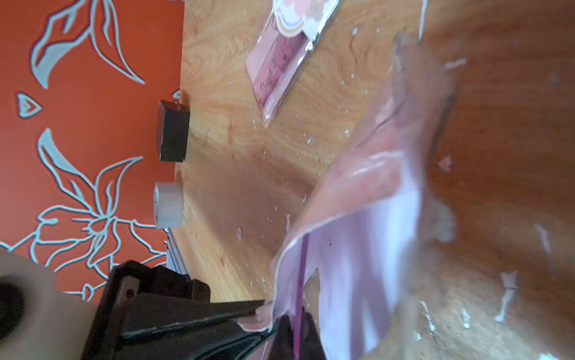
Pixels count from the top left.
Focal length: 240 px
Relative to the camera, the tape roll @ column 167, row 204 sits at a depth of 52 cm.
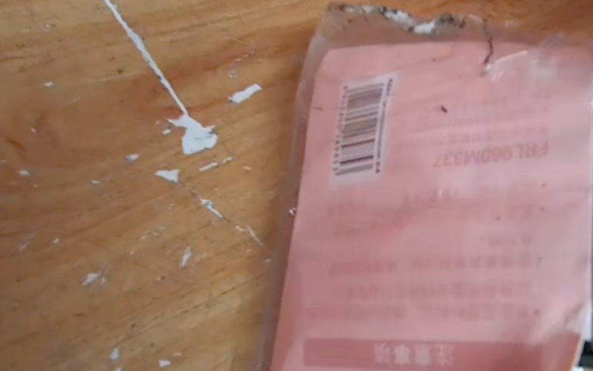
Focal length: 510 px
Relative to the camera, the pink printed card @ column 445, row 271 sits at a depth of 11 cm.
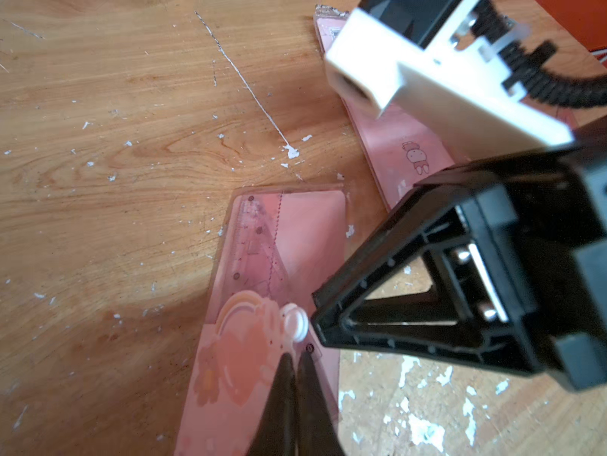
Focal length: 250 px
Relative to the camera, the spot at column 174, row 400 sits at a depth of 13 cm.
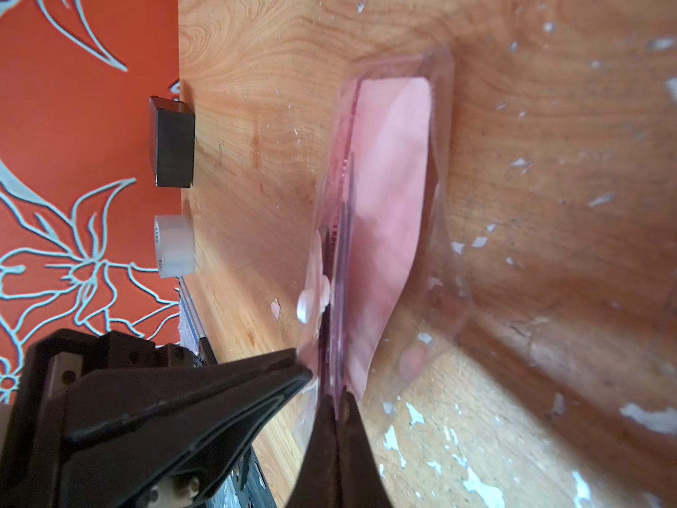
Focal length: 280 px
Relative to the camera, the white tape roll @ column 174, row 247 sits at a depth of 44 cm.
